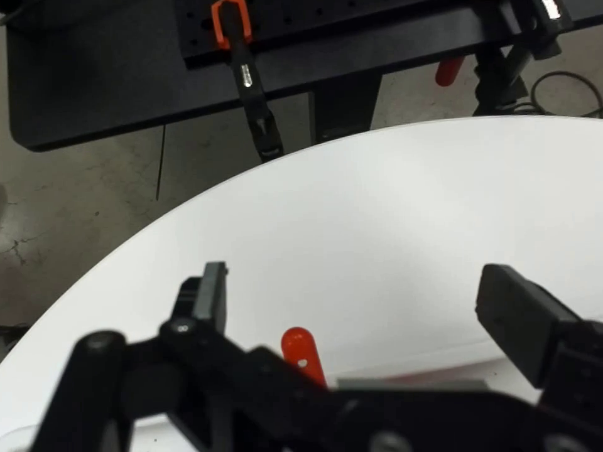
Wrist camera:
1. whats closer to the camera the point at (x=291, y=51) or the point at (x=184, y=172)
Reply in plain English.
Comparing how far the point at (x=291, y=51) and the point at (x=184, y=172) are from the camera, the nearer is the point at (x=291, y=51).
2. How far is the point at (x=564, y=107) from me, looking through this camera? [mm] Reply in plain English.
The point at (x=564, y=107) sits 1124 mm from the camera.
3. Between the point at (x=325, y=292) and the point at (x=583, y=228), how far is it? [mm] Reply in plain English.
The point at (x=583, y=228) and the point at (x=325, y=292) are 183 mm apart.
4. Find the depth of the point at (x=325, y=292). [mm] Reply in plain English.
In this image, the depth of the point at (x=325, y=292) is roughly 334 mm.
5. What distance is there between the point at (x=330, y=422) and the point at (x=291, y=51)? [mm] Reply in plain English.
Measured point to point, the point at (x=330, y=422) and the point at (x=291, y=51) are 336 mm apart.
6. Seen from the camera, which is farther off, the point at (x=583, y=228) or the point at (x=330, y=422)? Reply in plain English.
Between the point at (x=583, y=228) and the point at (x=330, y=422), the greater distance from the camera belongs to the point at (x=583, y=228).
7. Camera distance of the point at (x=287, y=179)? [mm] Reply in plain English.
The point at (x=287, y=179) appears at a camera distance of 354 mm.
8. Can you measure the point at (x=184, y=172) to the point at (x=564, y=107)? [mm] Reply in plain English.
The segment joining the point at (x=184, y=172) and the point at (x=564, y=107) has a length of 922 mm.
